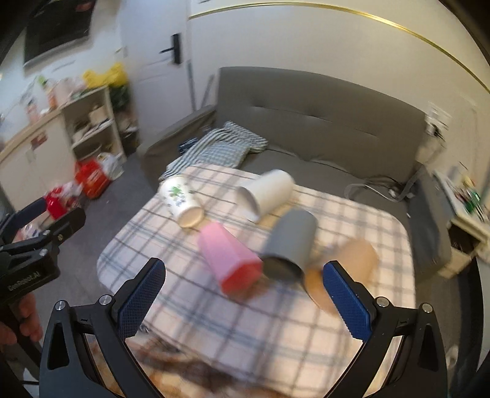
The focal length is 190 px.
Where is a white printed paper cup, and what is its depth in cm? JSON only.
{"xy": [181, 202], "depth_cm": 31.2}
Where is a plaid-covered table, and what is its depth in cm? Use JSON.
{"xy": [321, 342], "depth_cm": 19.1}
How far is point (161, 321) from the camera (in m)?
0.21
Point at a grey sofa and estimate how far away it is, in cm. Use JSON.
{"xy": [322, 116], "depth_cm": 78.2}
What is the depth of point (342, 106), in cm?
70.7
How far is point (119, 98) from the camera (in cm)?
123.3
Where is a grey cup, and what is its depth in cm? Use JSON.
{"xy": [291, 242], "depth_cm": 24.0}
